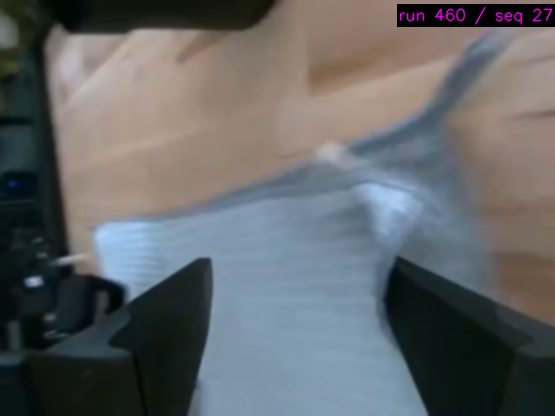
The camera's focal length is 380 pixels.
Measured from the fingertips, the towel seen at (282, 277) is 6.8 cm away.
